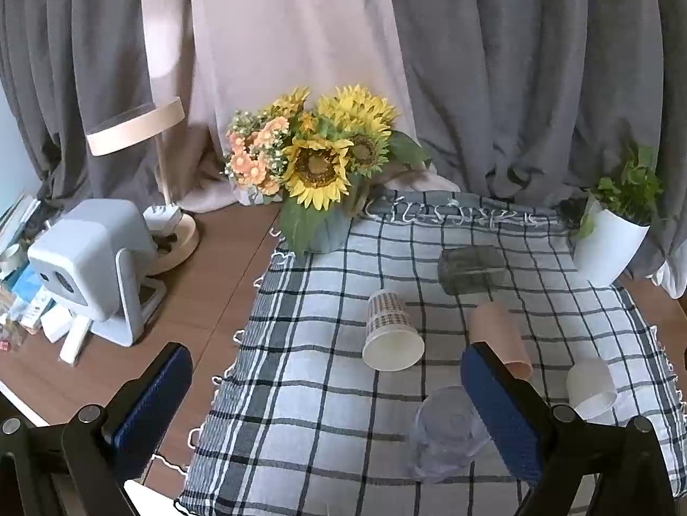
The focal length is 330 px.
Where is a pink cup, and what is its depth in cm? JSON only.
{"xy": [497, 331], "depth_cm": 35.0}
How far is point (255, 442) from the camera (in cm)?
31.9
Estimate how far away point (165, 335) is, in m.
0.447
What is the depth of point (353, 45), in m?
0.471
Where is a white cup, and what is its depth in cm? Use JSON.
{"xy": [590, 387], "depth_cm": 27.0}
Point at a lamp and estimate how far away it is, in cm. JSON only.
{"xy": [188, 239], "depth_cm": 58.6}
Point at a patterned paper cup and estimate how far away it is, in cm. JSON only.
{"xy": [391, 331], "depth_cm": 35.5}
